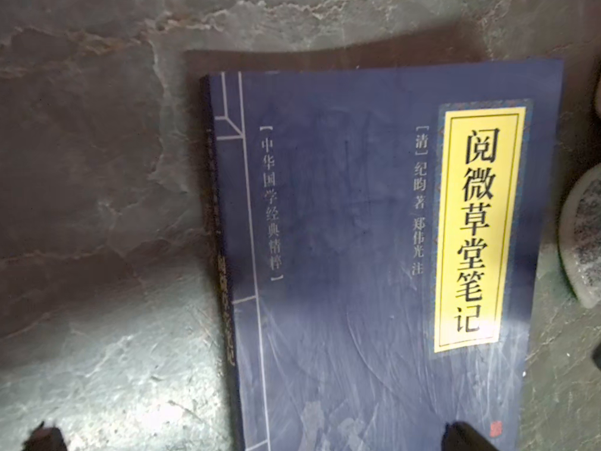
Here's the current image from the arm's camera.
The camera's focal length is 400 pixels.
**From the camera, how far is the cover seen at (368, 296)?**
159mm.

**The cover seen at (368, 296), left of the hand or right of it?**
Right.

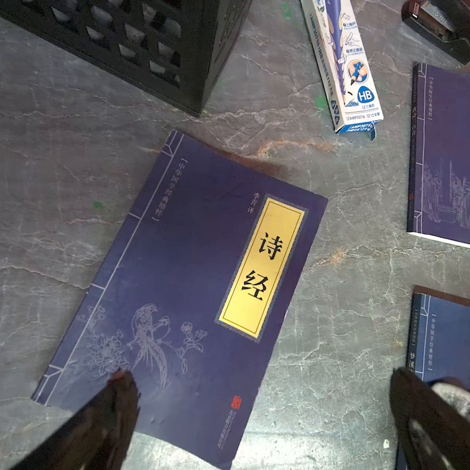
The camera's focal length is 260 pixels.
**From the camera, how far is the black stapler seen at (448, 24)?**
307mm.

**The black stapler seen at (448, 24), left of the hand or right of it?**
Right.

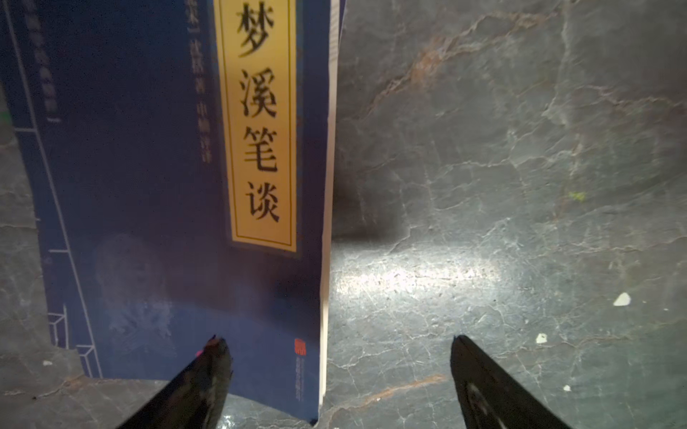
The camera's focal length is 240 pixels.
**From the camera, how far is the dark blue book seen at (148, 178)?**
105mm.

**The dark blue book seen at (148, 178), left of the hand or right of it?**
Left.

